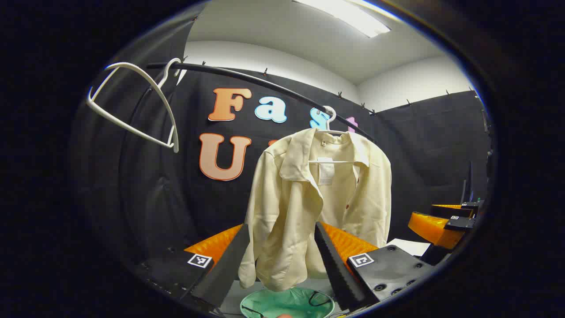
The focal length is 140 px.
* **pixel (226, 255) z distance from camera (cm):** 8.1
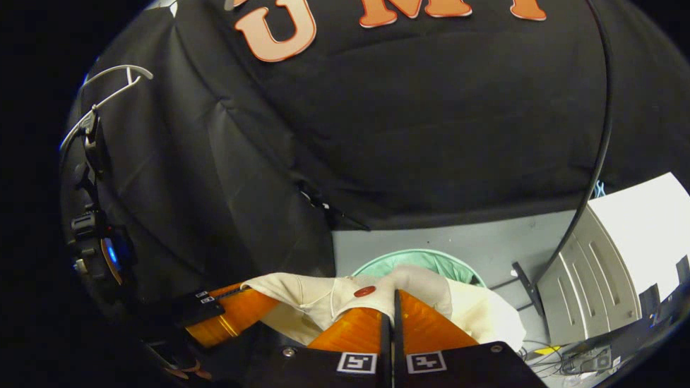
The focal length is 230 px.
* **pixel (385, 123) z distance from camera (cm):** 74.3
